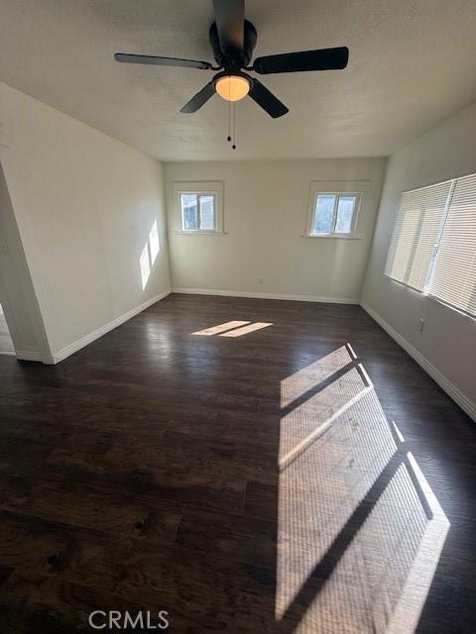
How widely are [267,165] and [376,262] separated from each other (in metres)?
2.50

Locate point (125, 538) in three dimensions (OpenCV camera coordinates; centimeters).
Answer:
(-54, 106, 119)

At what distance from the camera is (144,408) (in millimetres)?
2021

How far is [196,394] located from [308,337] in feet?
5.99

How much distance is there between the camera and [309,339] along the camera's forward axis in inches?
131

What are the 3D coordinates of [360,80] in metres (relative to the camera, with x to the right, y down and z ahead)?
(0.93, -1.80, 1.89)

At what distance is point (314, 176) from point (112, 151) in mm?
3128

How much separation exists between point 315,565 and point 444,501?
861 millimetres

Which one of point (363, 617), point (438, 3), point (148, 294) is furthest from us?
point (148, 294)

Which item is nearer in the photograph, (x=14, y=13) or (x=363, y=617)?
(x=363, y=617)

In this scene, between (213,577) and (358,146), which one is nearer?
(213,577)

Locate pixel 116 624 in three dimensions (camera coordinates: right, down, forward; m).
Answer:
(-0.46, 1.17, 0.94)

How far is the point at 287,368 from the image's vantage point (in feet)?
8.67

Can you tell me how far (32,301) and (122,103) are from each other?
206 centimetres

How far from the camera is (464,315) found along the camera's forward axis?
7.17 ft

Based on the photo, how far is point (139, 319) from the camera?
154 inches

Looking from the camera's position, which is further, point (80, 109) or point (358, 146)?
point (358, 146)

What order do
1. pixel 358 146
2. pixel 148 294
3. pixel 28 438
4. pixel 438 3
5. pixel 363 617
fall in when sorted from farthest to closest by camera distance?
pixel 148 294 > pixel 358 146 > pixel 28 438 > pixel 438 3 > pixel 363 617

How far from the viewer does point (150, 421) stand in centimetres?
189

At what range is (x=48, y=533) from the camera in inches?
47.4

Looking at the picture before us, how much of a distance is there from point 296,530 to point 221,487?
435 mm

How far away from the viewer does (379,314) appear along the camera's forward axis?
3914mm

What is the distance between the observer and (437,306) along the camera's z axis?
2.55 metres
